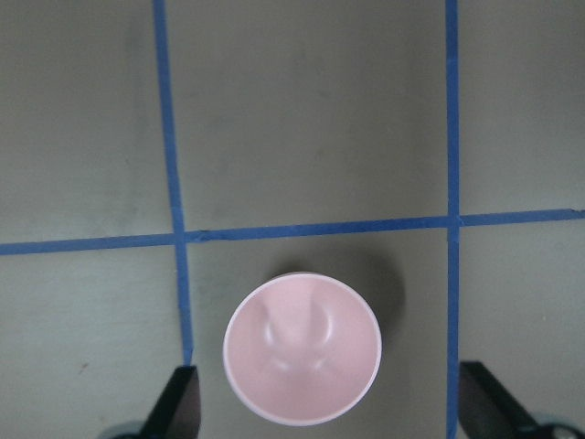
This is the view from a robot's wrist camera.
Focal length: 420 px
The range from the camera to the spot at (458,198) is 14.3 inches.
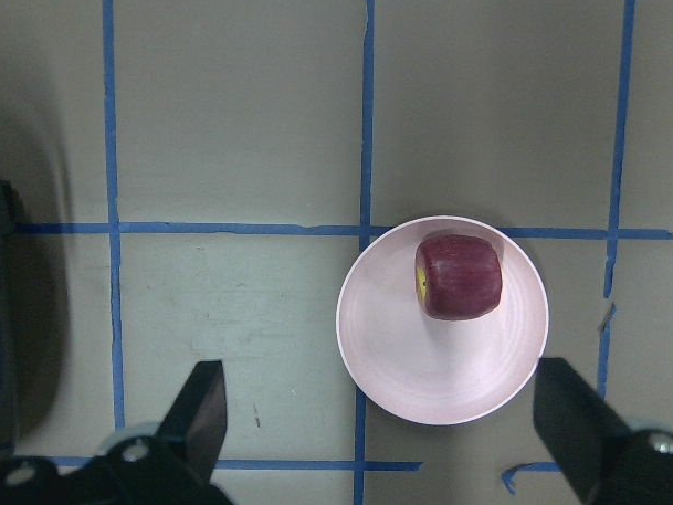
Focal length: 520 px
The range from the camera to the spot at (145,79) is 18.9 inches.
